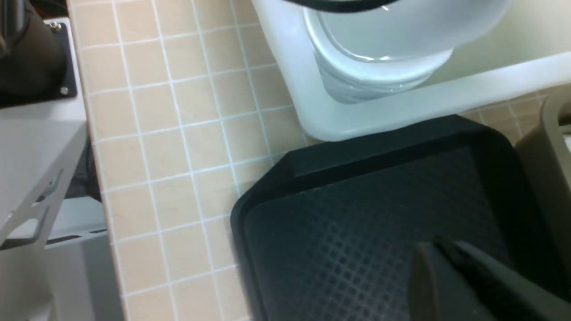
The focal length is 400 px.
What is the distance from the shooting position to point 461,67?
0.458m

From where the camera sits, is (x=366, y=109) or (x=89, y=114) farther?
(x=89, y=114)

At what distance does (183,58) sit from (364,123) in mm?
214

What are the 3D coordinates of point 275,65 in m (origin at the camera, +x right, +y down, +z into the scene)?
(-0.019, -0.105, 0.416)

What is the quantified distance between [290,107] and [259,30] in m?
0.089

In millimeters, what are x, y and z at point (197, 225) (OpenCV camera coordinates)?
(-88, 53, 370)

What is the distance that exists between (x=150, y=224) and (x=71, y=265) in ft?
1.110

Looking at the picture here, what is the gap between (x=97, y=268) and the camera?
2.046 ft

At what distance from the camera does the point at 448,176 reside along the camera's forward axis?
41.6 cm

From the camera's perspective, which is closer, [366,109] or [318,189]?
[366,109]

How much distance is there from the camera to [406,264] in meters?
0.393

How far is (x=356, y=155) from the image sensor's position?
0.373m

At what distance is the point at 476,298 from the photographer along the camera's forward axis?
87 millimetres

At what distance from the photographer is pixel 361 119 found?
0.281m

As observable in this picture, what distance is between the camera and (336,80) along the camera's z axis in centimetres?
33.0

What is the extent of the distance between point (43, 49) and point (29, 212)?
160 millimetres

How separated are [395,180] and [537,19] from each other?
28.0cm

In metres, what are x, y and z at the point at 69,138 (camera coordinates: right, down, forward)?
(-0.213, -0.028, 0.387)

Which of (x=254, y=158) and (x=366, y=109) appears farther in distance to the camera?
(x=254, y=158)

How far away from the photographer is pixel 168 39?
0.404m

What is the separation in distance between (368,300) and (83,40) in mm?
367
